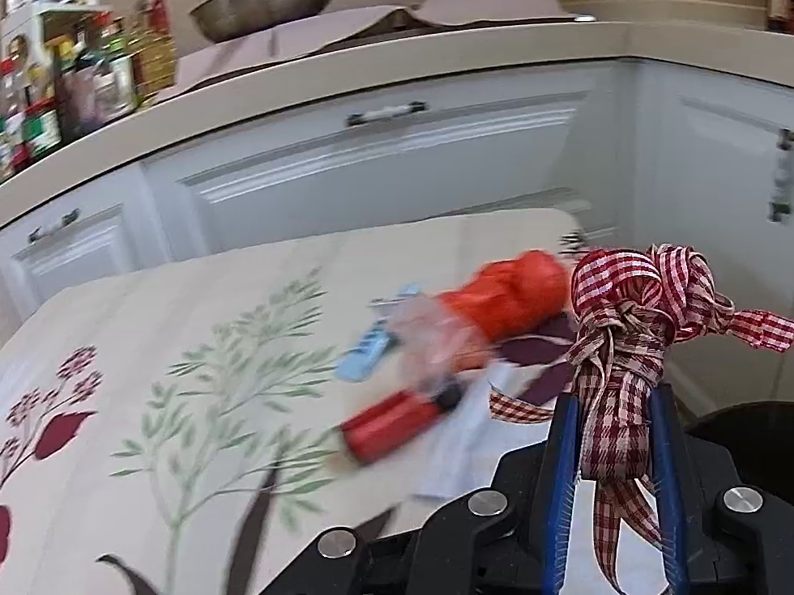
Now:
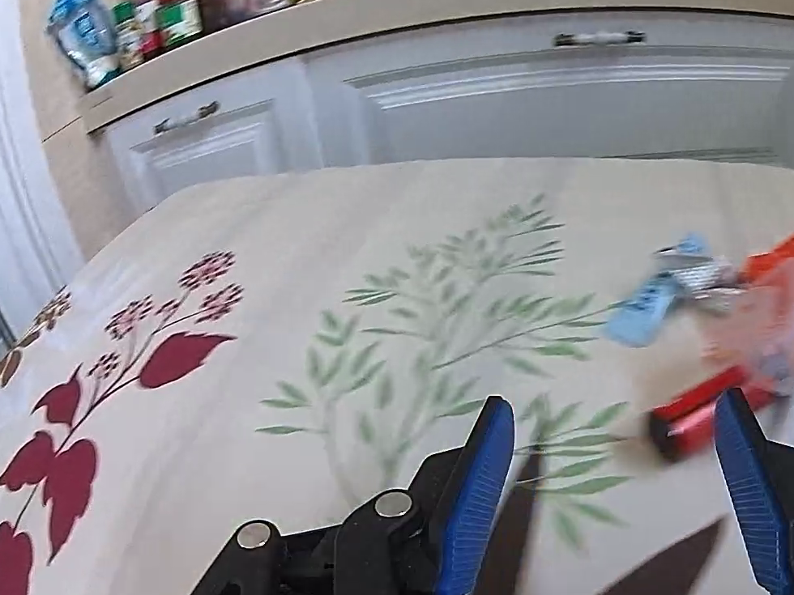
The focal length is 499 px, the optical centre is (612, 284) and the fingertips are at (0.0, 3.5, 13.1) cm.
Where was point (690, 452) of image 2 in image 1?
[375, 457]
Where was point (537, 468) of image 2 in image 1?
[274, 478]
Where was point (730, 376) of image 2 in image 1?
[397, 396]
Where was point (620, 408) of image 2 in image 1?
[335, 430]
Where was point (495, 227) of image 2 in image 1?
[277, 300]
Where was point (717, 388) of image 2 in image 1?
[385, 405]
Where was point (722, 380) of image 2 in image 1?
[390, 401]
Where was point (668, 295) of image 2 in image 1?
[384, 337]
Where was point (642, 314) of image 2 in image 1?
[361, 356]
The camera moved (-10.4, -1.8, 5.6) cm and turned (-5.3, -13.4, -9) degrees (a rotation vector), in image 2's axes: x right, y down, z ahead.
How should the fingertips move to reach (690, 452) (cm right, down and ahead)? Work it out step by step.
In image 1: (375, 457)
Lens distortion: too large to triangulate
Depth ≈ 19.1 cm
Right of the camera ≈ 3.1 cm
Down from the camera ≈ 6.8 cm
Offset = (right, down, depth) − fingertips = (3.1, 6.8, 19.1) − (0.0, 3.5, 13.1) = (3.1, 3.3, 6.0) cm
Between the fingers? no
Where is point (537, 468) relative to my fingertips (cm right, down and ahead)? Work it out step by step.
In image 1: (274, 478)
Lens distortion: too large to triangulate
Depth ≈ 18.5 cm
Right of the camera ≈ -3.0 cm
Down from the camera ≈ 7.2 cm
Offset = (right, down, depth) − fingertips = (-3.0, 7.2, 18.5) − (0.0, 3.5, 13.1) = (-3.0, 3.7, 5.4) cm
Between the fingers? no
